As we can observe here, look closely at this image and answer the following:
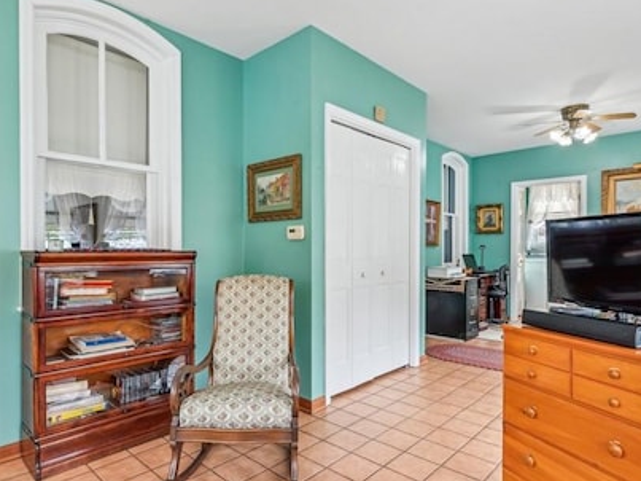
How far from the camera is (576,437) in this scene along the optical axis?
1.47m

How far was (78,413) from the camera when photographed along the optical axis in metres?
2.32

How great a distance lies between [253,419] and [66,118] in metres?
2.29

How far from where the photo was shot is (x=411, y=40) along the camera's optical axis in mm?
3337

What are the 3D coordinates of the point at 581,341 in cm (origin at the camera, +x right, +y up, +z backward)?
(92, -36, -147)

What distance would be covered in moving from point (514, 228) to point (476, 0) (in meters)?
4.88

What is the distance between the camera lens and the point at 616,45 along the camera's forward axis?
3.43m

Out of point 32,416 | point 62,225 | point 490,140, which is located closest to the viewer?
point 32,416

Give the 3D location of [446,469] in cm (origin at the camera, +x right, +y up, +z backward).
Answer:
(71, -131, -232)

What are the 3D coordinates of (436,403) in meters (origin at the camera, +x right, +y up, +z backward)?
(0.93, -1.33, -3.30)

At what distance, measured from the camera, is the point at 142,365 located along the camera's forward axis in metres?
2.71

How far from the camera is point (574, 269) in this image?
182cm

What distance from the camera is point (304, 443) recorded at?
260 cm

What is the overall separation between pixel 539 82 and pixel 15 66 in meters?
4.45

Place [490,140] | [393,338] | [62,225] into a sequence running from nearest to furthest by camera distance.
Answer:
1. [62,225]
2. [393,338]
3. [490,140]

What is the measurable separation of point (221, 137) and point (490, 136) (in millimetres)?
4417

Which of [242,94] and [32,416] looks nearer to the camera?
[32,416]

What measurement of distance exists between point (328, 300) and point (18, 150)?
2.29 metres

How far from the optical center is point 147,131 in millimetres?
3062

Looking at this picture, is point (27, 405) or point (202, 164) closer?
point (27, 405)

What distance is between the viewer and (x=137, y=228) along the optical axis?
2993mm

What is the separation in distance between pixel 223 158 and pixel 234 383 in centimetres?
186

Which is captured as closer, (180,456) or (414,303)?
(180,456)
